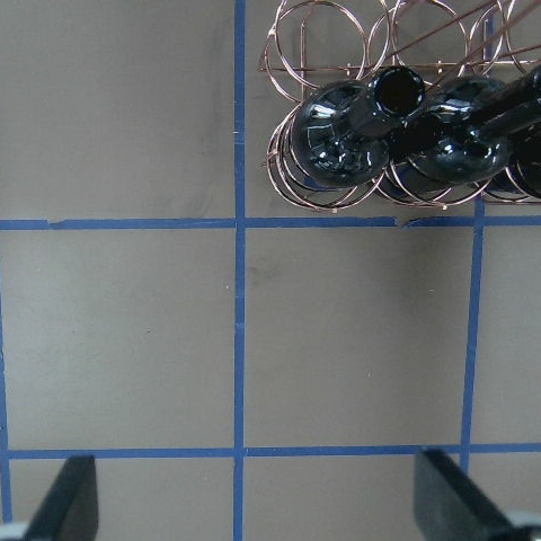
Lateral offset direction of the bottle located at (342, 126) relative to the TCP: left or right?
[A] left
[B] right
[B]
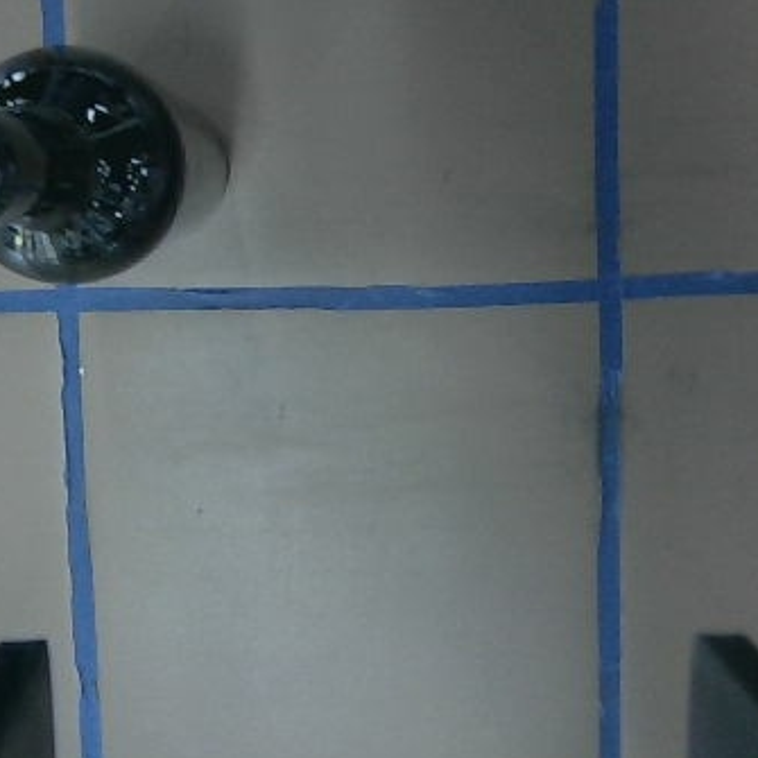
Lateral offset direction of the bottle located at (62, 164) relative to the TCP: left or right?
[A] right
[B] left
[B]
